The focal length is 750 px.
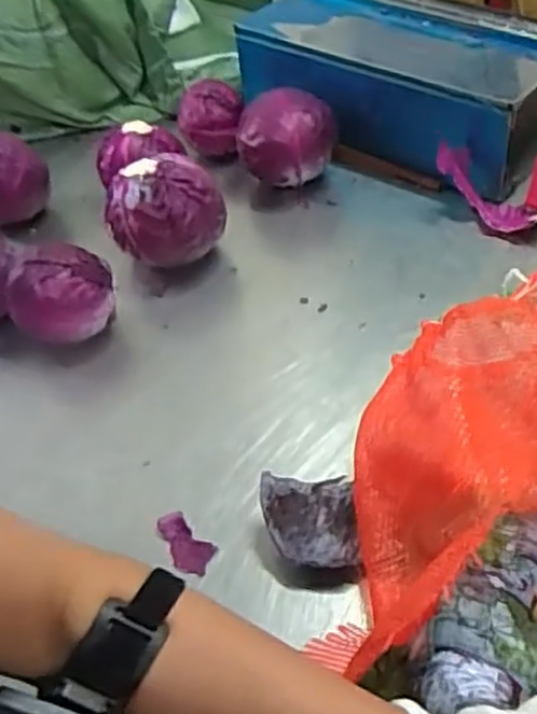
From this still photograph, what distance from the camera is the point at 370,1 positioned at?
1.199 metres

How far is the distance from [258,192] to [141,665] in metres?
0.869

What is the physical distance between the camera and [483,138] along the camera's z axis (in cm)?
102.2

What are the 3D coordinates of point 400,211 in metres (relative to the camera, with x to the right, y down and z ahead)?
(0.197, -0.213, 1.083)

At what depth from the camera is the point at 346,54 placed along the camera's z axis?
3.586ft

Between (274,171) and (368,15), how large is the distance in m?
0.331

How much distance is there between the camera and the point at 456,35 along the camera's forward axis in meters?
1.110

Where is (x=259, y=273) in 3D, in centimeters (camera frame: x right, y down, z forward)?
(-0.6, -11.2, 103.1)

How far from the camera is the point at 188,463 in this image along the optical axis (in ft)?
2.694

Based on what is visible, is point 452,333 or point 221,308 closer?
point 452,333

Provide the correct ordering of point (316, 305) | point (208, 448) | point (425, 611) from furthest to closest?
1. point (316, 305)
2. point (208, 448)
3. point (425, 611)

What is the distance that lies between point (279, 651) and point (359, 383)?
0.486m

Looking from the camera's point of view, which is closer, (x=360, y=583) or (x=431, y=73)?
(x=360, y=583)

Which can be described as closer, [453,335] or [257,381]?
[453,335]

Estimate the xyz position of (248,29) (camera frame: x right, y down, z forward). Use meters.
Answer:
(-0.022, -0.498, 1.178)

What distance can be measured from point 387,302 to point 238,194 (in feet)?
1.064

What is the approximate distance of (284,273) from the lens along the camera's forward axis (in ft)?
3.367

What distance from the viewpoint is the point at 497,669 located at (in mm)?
553

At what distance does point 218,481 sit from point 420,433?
24.4cm

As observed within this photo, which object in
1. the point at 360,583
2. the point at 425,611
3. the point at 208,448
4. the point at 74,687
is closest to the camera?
the point at 74,687

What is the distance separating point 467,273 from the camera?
3.165 ft

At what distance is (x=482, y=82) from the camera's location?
39.37 inches

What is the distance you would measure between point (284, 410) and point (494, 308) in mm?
279
